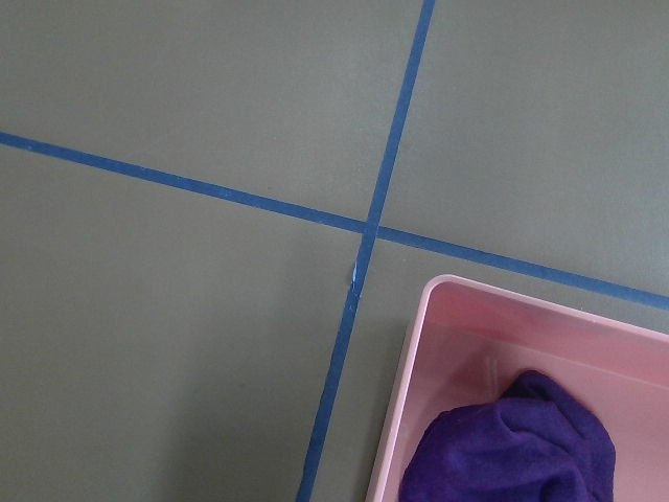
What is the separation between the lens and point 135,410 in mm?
342

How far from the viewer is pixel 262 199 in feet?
1.28

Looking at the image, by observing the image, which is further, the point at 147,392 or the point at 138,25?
the point at 138,25

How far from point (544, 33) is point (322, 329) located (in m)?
0.33

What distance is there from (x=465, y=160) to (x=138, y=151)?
0.27 metres

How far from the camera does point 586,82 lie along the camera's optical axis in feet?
1.38

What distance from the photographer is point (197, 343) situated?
14.02 inches

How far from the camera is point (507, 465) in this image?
304 millimetres

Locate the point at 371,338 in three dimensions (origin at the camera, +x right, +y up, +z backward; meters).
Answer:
(0.027, -0.066, -0.361)

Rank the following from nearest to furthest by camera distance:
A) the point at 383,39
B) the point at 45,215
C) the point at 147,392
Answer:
1. the point at 147,392
2. the point at 45,215
3. the point at 383,39

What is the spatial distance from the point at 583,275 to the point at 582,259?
0.01 meters

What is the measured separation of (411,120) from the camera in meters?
0.41

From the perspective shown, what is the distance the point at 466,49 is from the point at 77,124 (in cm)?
34.2

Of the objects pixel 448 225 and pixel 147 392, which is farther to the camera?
pixel 448 225

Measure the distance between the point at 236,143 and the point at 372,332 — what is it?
19.0 cm

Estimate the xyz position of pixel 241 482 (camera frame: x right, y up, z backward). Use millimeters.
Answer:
(-64, -160, -332)

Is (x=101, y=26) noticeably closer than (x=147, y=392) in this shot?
No

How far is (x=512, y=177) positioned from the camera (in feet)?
1.30

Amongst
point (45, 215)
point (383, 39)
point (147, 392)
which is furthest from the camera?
point (383, 39)

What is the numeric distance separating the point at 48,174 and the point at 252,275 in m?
0.19

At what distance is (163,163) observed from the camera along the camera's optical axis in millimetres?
397

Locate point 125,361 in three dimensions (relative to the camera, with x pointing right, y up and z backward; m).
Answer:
(-0.152, -0.081, -0.351)

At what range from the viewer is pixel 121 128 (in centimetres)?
40.6
